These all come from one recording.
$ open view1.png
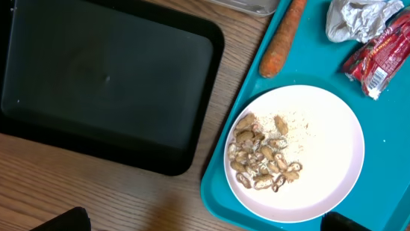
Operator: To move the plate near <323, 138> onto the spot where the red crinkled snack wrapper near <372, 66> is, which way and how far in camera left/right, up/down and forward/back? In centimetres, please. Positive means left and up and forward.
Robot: -4.2, 8.6, -3.6
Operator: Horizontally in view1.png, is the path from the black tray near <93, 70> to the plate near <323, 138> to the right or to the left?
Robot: right
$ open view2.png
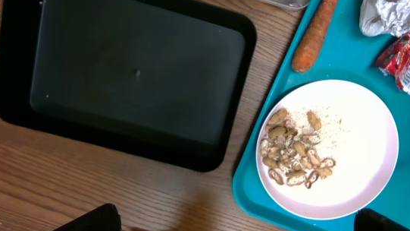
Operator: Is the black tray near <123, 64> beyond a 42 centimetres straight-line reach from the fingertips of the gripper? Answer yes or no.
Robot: no
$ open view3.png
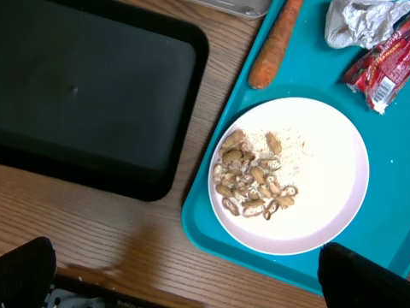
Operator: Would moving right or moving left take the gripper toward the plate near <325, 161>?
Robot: right
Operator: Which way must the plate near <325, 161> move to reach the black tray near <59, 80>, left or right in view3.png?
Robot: left
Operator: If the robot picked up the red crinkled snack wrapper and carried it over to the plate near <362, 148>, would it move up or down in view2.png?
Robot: down
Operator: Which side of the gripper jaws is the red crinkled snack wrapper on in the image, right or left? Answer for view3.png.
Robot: right
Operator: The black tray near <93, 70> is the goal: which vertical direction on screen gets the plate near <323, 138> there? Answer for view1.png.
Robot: up
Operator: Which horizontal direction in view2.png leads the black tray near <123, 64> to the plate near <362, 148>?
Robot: right
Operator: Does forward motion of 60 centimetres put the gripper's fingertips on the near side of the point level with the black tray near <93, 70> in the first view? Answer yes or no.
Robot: no
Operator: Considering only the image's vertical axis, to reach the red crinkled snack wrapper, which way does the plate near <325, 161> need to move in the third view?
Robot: up
